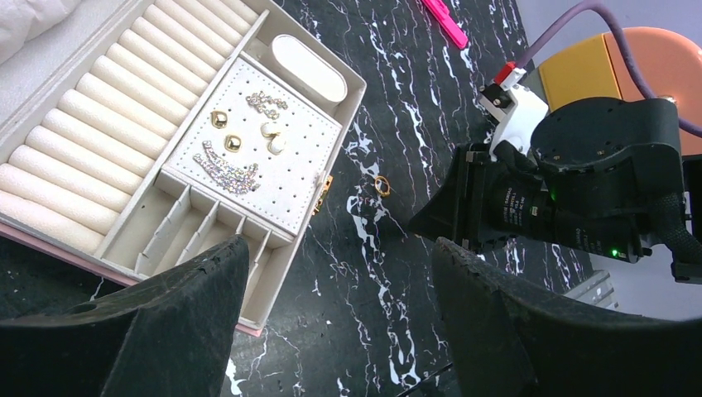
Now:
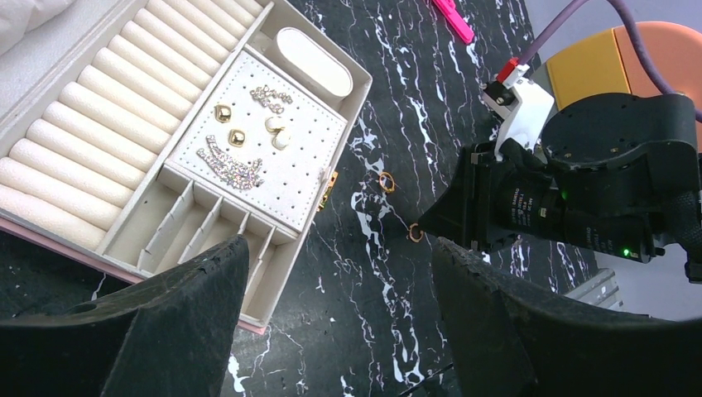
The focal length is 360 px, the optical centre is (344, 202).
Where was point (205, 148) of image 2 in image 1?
[202, 153]
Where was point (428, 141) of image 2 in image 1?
[423, 145]
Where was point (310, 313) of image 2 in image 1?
[306, 316]
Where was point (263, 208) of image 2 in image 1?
[259, 212]
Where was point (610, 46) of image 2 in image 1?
[600, 51]
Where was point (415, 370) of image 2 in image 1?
[411, 372]
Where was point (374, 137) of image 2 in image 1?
[369, 141]
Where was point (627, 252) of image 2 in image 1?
[615, 253]
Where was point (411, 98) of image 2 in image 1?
[406, 102]
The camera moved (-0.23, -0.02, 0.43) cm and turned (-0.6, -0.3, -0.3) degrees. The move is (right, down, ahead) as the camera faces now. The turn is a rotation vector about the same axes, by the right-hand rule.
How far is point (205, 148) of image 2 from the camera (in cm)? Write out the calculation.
Same point in image 1: (202, 153)
Lens distortion: small
Corrected for the turn = (202, 153) rotated by (0.6, 0.3, 0.3) degrees = (204, 149)
Disparity in x = 204 - 205 = -1 px, too small to triangulate
Depth by eye ~ 22.8 cm
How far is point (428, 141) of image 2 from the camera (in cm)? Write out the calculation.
Same point in image 1: (423, 145)
Lens distortion: small
Corrected for the turn = (423, 145) rotated by (0.6, 0.3, 0.3) degrees = (425, 141)
Disparity in x = 425 - 428 = -3 px, too small to triangulate
Depth by eye ~ 46.8 cm
